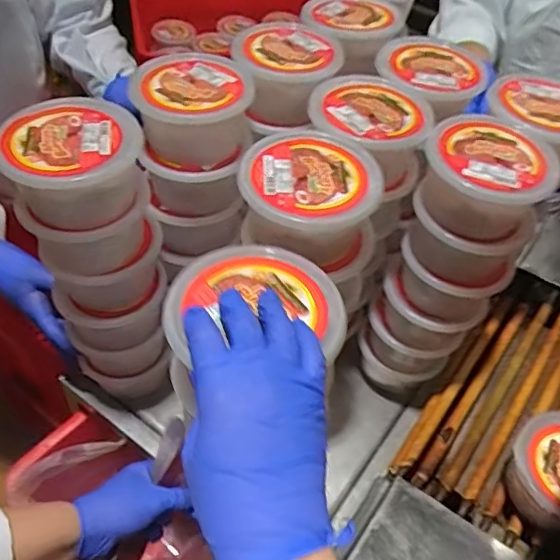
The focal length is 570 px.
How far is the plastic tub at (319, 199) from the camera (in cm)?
50.2
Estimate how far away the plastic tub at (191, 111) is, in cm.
58.3
